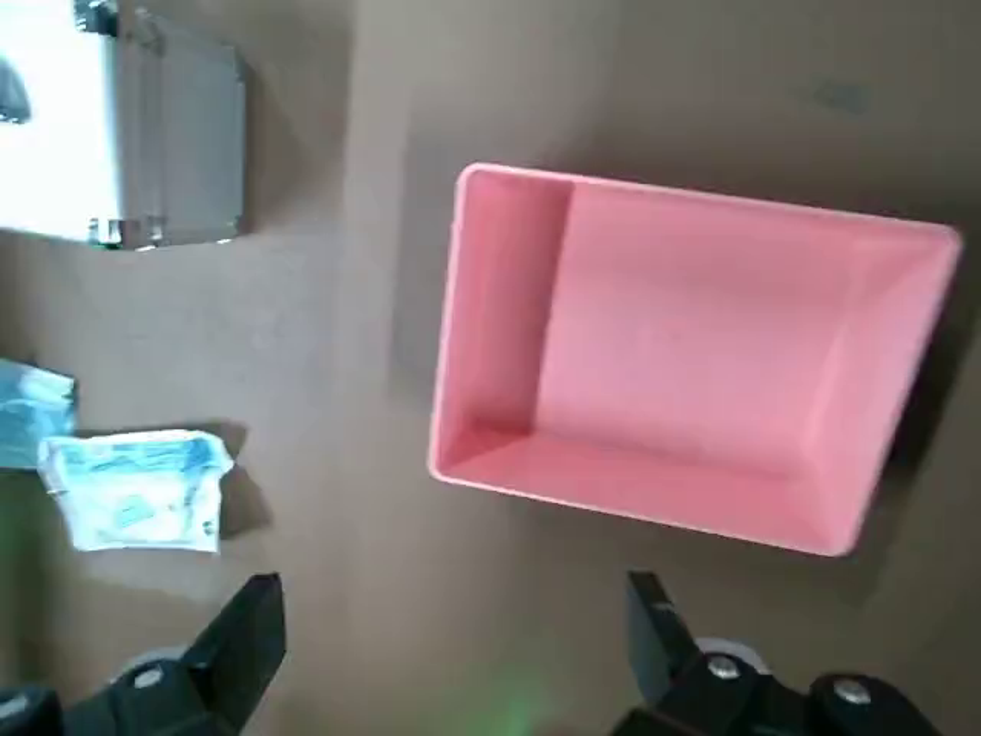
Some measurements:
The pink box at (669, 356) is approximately 0.322 meters in width.
